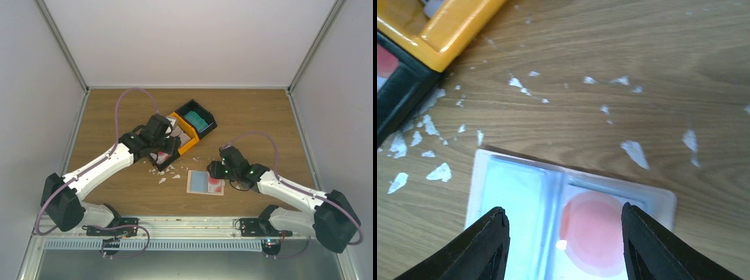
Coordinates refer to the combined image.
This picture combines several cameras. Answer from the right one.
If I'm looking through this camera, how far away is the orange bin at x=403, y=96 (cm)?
~20.1 cm.
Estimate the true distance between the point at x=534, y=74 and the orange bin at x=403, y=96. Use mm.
~119 mm.
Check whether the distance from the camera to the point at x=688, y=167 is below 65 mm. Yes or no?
No.
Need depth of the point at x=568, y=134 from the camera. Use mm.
~174 mm.
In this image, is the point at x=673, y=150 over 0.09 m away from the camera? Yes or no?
Yes.
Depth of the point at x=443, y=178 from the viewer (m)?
~0.221 m.
